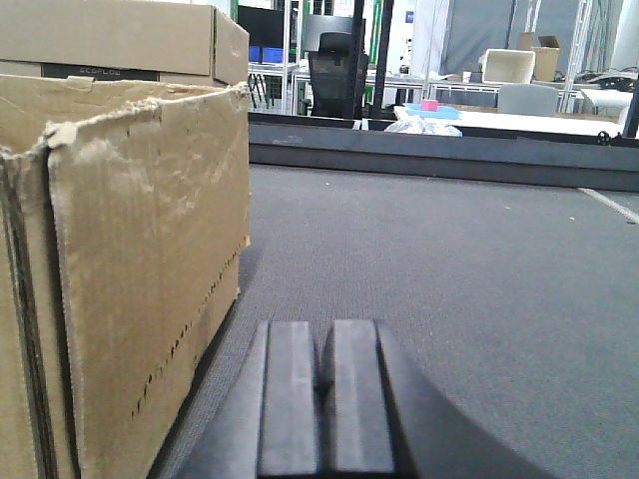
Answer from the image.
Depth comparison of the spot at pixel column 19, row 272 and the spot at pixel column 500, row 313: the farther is the spot at pixel column 500, row 313.
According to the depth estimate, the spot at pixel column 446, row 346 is 0.415 metres from the camera.
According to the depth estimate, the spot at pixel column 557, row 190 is 0.941 metres from the camera.
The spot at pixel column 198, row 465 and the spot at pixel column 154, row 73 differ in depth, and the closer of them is the spot at pixel column 198, row 465.
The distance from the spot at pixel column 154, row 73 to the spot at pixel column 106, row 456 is 0.912 metres.
